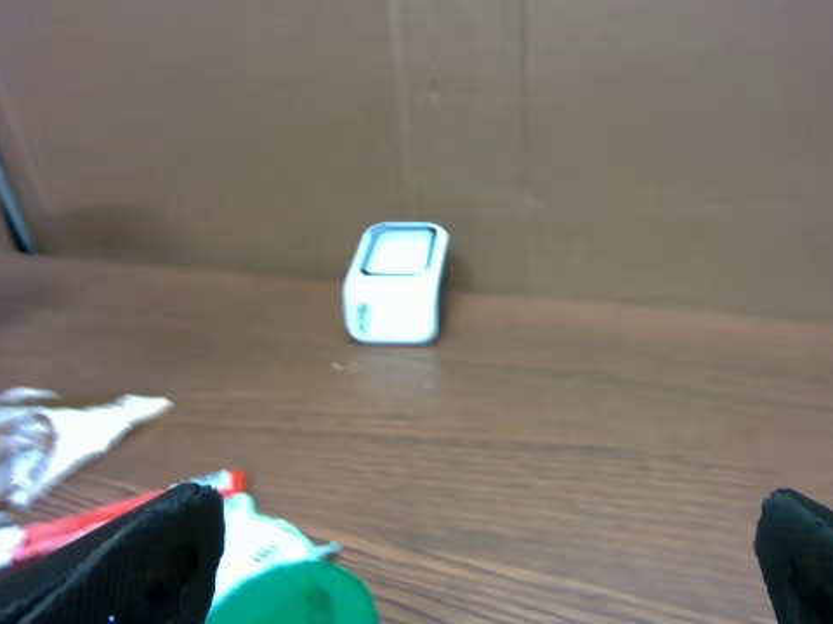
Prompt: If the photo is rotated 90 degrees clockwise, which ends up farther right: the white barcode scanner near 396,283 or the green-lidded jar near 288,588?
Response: The white barcode scanner.

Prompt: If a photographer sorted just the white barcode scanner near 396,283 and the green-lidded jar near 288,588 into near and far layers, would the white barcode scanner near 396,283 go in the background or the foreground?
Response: The background.

